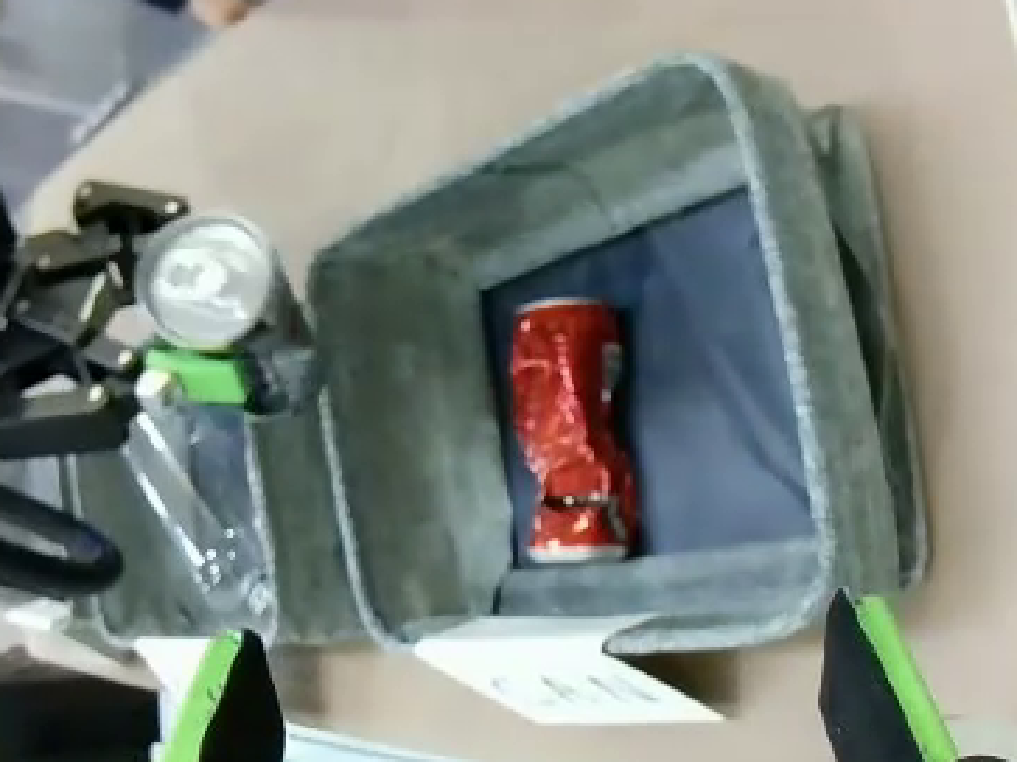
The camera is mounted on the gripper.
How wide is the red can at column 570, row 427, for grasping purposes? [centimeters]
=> approximately 5.0 cm
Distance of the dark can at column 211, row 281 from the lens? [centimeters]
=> approximately 36.5 cm
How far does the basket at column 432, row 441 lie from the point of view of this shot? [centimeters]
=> approximately 58.3 cm
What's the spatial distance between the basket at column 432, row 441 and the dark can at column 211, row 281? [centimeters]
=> approximately 23.7 cm
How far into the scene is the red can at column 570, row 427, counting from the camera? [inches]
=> approximately 19.2 in
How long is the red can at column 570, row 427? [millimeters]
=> approximately 126 mm
